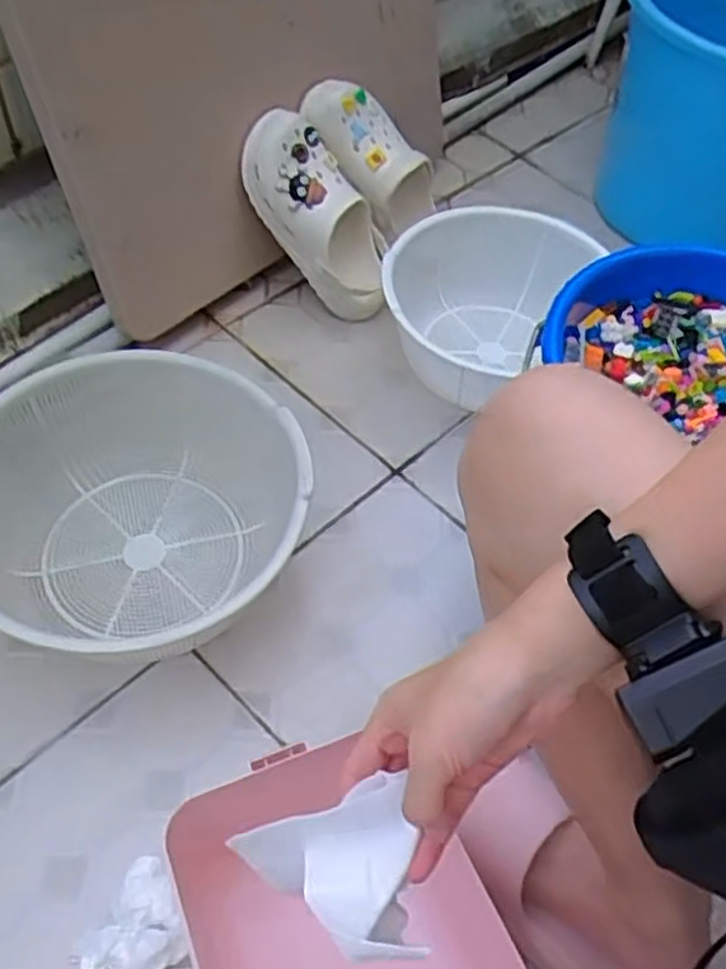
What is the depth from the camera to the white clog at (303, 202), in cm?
102.2
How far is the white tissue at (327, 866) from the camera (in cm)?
40.1
